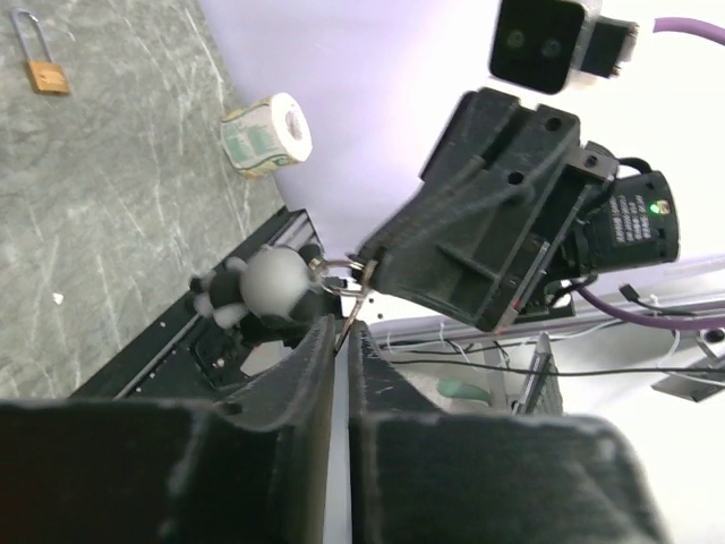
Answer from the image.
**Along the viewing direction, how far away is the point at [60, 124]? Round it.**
16 in

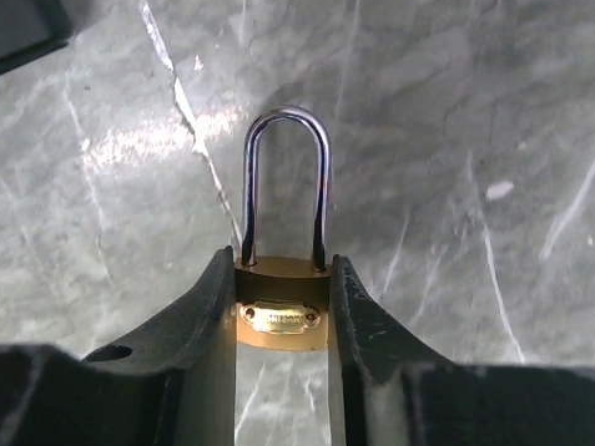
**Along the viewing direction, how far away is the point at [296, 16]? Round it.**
5 in

